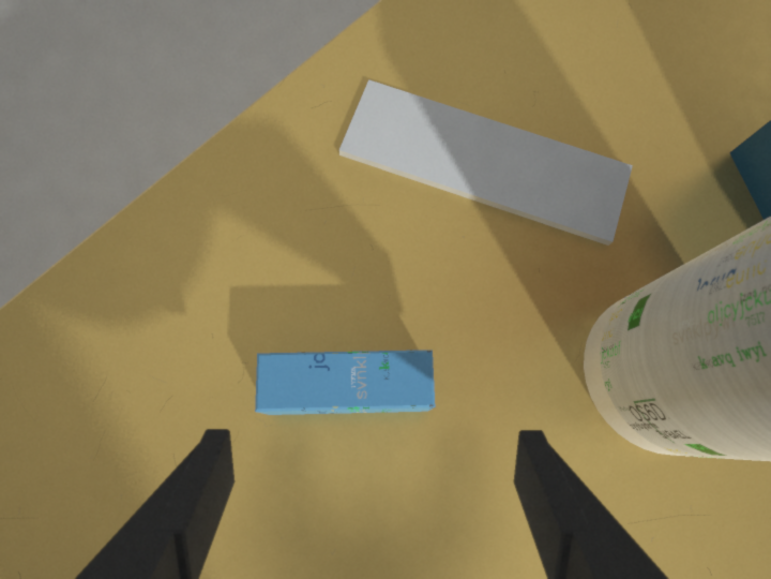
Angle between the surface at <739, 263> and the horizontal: 90°
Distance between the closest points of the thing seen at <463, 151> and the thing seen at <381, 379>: 6.6 centimeters
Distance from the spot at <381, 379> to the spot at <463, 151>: 9.9 centimeters
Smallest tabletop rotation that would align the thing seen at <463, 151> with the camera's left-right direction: 20°
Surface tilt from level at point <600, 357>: 89°
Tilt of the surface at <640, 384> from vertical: 0°
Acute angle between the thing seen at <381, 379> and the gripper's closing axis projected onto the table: 2°
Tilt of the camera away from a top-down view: 15°
